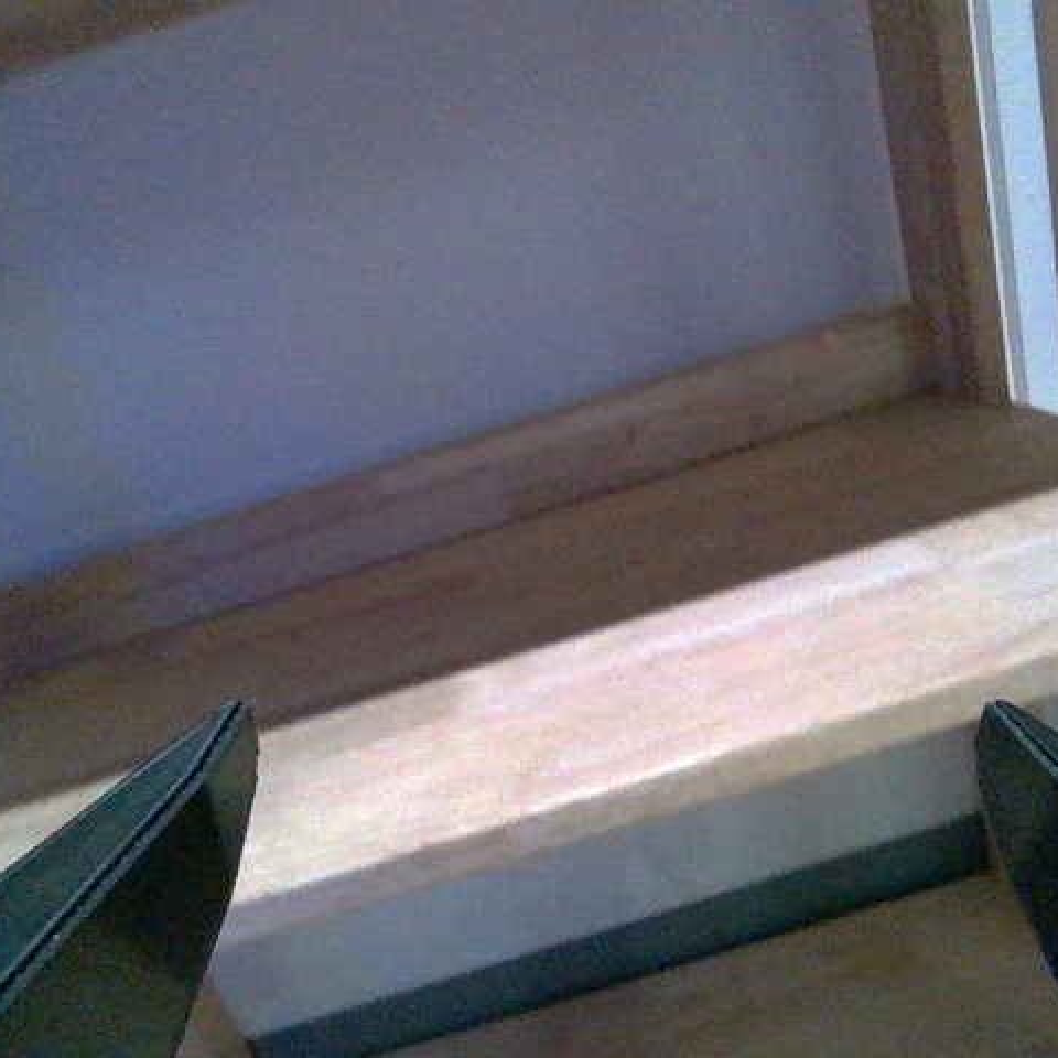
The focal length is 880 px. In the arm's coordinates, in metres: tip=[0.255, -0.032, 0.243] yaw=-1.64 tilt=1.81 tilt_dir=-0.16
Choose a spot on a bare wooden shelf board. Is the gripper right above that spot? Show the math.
Bare wooden shelf board: at (671, 664)
Going straight down, the gripper lands: below the picture
Offset right in the picture ≈ 0.014 m
Offset up in the picture ≈ 0.236 m
Picture right, in the arm's axes = (cos(yaw), sin(yaw)) = (cos(-1.64), sin(-1.64)) = (-0.069, -0.998)
Picture up, in the arm's axes = (-sin(yaw), cos(yaw)) = (0.998, -0.069)
Move = offset right * picture right + offset up * picture up = 0.014 * (-0.069, -0.998) + 0.236 * (0.998, -0.069) = (0.235, -0.030) m
Goal = tip + move = (0.255, -0.032) + (0.235, -0.030) = (0.490, -0.062) m
Distance to move = sqrt(0.235^2 + (-0.030)^2) = 0.237 m
Lined up (within 0.02 m)? 0.237 >= 0.02, so no
